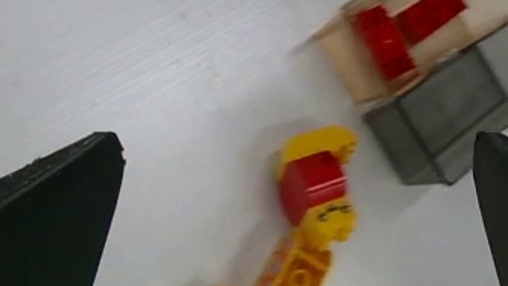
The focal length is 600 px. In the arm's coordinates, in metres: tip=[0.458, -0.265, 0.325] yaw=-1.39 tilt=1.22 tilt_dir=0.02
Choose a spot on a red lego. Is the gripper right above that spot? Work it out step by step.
Red lego: pixel (441, 3)
Going straight down, the gripper lands at: (135, 220)
Offset right in the image ≈ 0.251 m
Offset up in the image ≈ 0.197 m
Image right, in the arm's axes = (cos(yaw), sin(yaw)) = (cos(-1.39), sin(-1.39)) = (0.180, -0.984)
Image up, in the arm's axes = (-sin(yaw), cos(yaw)) = (0.984, 0.180)
Move = offset right · image right + offset up · image up = 0.251 · (0.180, -0.984) + 0.197 · (0.984, 0.180) = (0.239, -0.212) m
Target = tip + move = (0.458, -0.265) + (0.239, -0.212) = (0.697, -0.477) m
Length of the move = √(0.239² + (-0.212)²) = 0.319 m
Lined up (within 0.02 m)? 0.319 ≥ 0.02, so no
